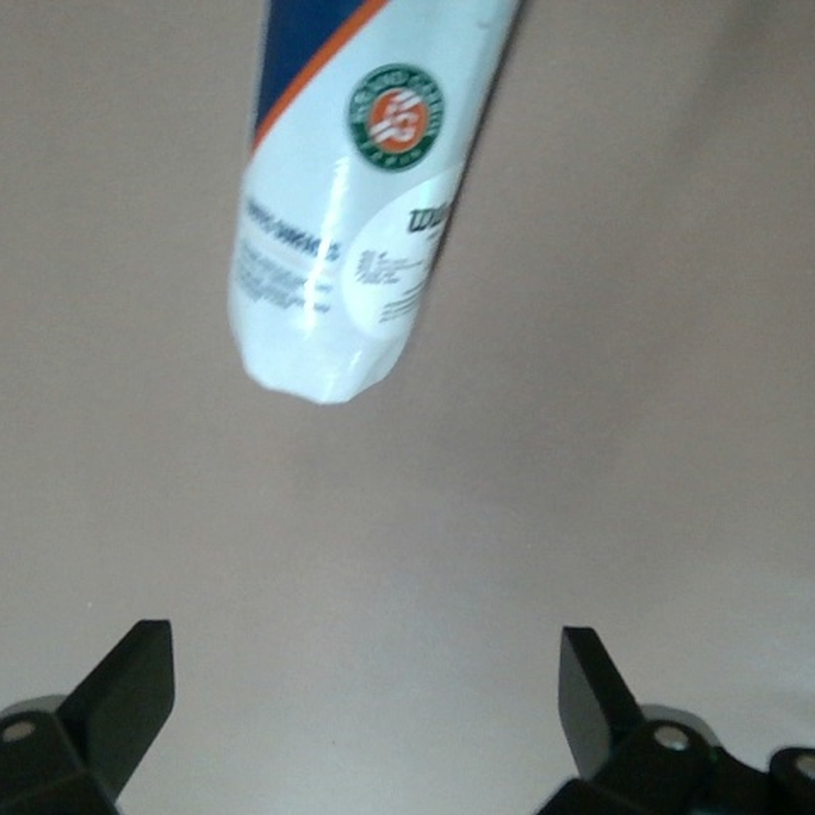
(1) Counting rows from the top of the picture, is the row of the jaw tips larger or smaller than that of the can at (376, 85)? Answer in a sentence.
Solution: The row number is larger for the jaw tips.
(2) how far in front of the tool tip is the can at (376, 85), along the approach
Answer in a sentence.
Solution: To be level with the can at (376, 85), the gripper must still advance 2.8 cm.
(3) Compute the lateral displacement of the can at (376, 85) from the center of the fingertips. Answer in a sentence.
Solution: The sideways correction needed to align the end effector with the can at (376, 85) is 0.1 cm right.
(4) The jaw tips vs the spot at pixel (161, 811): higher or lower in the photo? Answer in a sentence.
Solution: In the photo, the jaw tips appear higher than the spot at pixel (161, 811).
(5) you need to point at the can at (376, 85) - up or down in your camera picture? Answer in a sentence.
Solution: Aiming the end effector at the can at (376, 85) requires, in the camera image, a move up.
